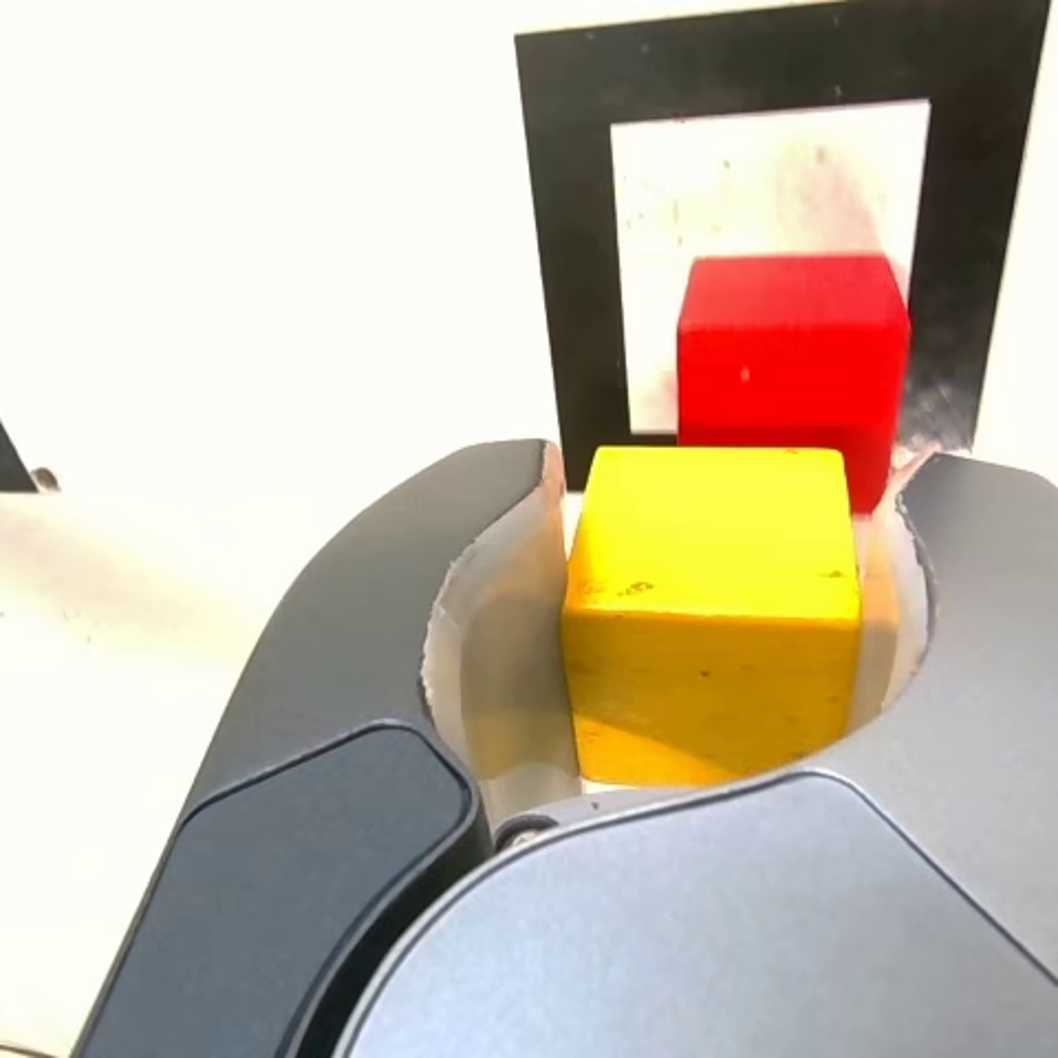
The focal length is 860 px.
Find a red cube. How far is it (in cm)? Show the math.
Location: (794, 364)
Endpoints: (677, 383), (904, 383)
Span in the image = 904 - 677 = 227 px
Physical span ≈ 4.0 cm
Distance = focal length * physical span / span in the image = 860 * 4.0 / 227 = 15.2 cm
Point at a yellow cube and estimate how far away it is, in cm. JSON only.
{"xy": [708, 609], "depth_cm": 11.2}
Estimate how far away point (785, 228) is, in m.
0.180
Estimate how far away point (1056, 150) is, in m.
0.163
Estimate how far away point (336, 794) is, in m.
0.069
